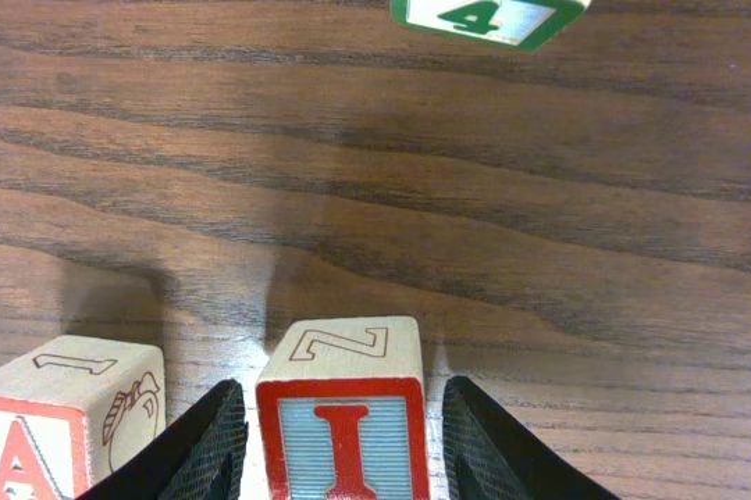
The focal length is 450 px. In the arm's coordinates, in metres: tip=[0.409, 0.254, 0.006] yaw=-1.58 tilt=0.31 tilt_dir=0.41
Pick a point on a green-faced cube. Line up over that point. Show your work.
Green-faced cube: pixel (513, 22)
Going straight down, the gripper lands at: (337, 413)
Offset right in the image ≈ 0.030 m
Offset up in the image ≈ 0.074 m
Image right, in the arm's axes = (cos(yaw), sin(yaw)) = (cos(-1.58), sin(-1.58)) = (-0.009, -1.000)
Image up, in the arm's axes = (-sin(yaw), cos(yaw)) = (1.000, -0.009)
Move = offset right · image right + offset up · image up = 0.030 · (-0.009, -1.000) + 0.074 · (1.000, -0.009) = (0.074, -0.031) m
Goal = tip + move = (0.409, 0.254) + (0.074, -0.031) = (0.483, 0.223) m
Length of the move = √(0.074² + (-0.031)²) = 0.080 m
Lined up to begin with (within 0.02 m)? 0.080 ≥ 0.02, so no
